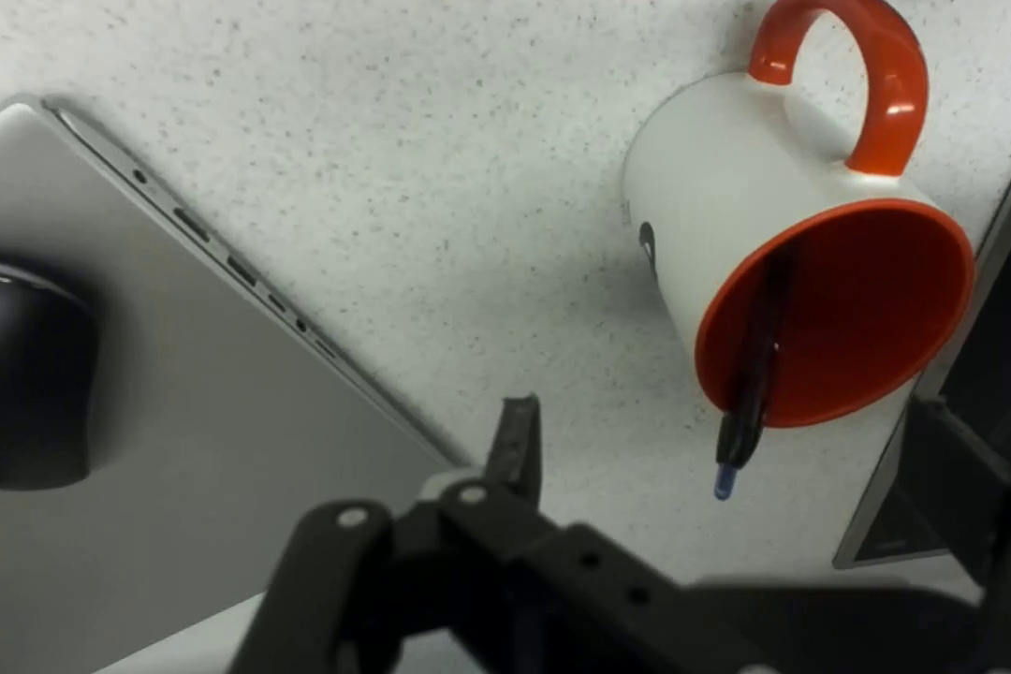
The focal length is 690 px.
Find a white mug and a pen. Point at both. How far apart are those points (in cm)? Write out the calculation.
White mug: at (724, 188), depth: about 19.8 cm
Pen: at (754, 384), depth: about 21.5 cm
Gap across the image: about 5.9 cm
Depth gap = 21.5 - 19.8 = 1.7 cm
Total distance = sqrt(gap across the image^2 + depth gap^2) = sqrt(5.9^2 + 1.7^2) = 6.1 cm
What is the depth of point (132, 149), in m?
0.23
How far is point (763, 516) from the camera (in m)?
0.44
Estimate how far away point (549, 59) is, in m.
0.23
